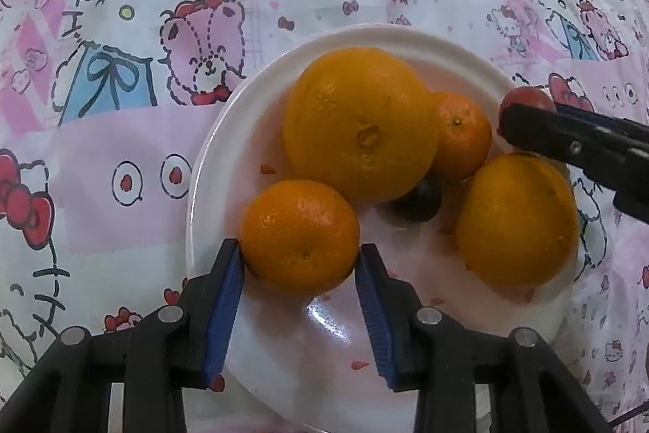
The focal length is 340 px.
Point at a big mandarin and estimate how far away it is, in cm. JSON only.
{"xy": [361, 120], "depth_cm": 10.8}
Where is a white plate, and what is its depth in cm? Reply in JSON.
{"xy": [300, 356], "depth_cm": 12.5}
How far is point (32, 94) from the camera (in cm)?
12.6
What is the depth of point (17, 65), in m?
0.124
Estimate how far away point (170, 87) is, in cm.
14.3
